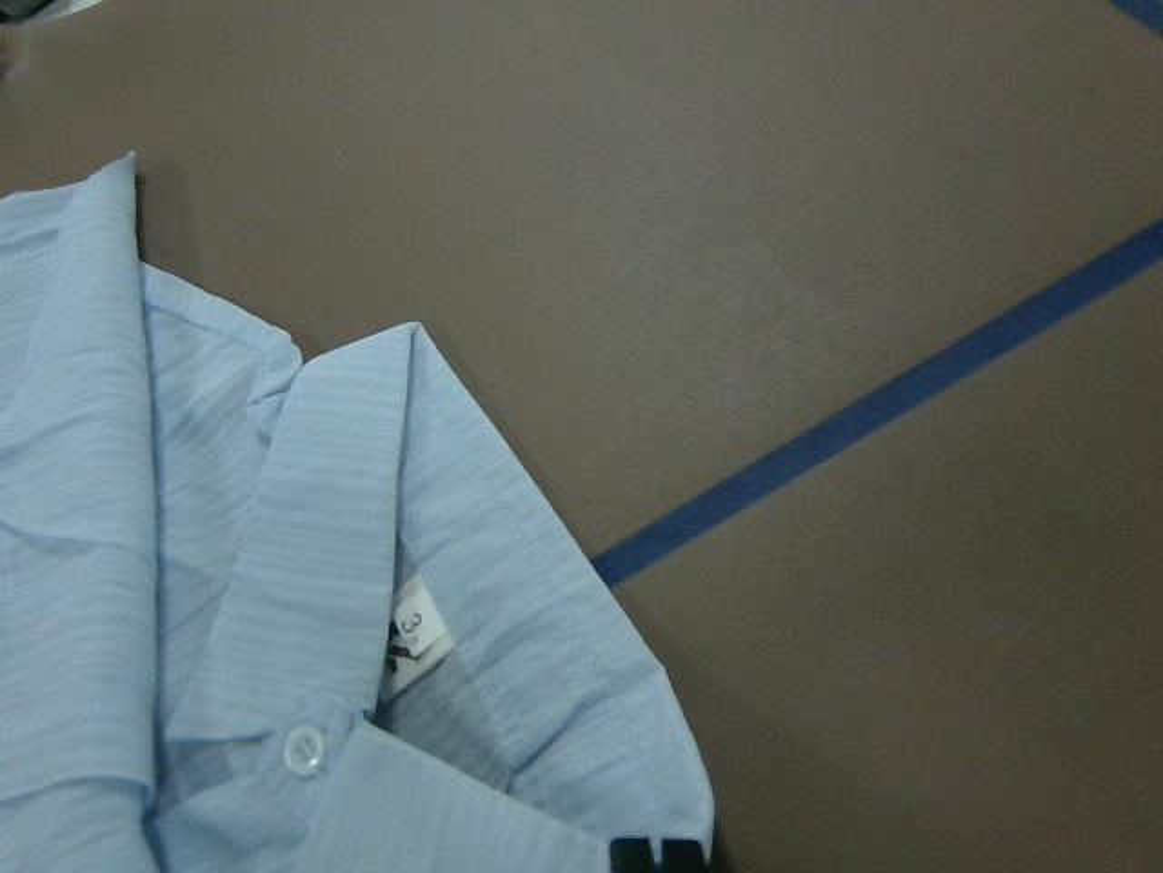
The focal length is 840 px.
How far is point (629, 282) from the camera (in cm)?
26.3
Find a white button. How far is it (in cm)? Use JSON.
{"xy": [304, 750], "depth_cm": 20.4}
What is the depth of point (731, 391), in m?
0.237
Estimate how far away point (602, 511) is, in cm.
23.1
